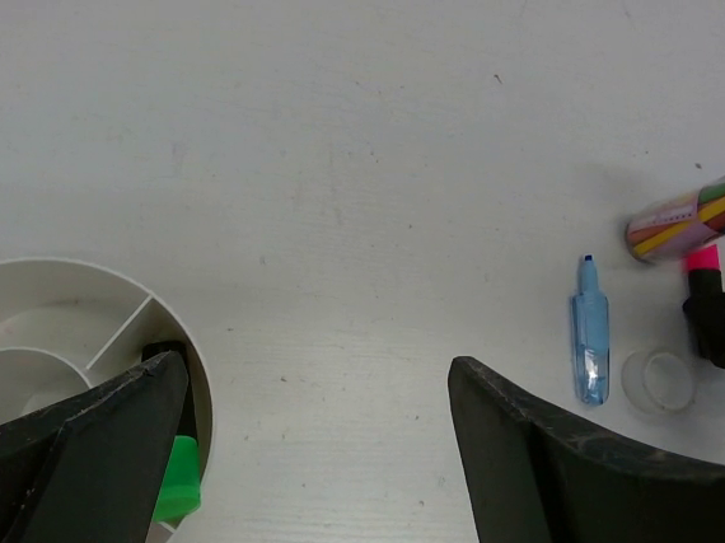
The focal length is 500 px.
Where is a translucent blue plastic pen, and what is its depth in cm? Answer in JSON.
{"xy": [589, 304], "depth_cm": 37.5}
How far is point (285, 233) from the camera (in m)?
0.347
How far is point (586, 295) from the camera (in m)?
0.377
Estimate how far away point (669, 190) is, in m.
0.434
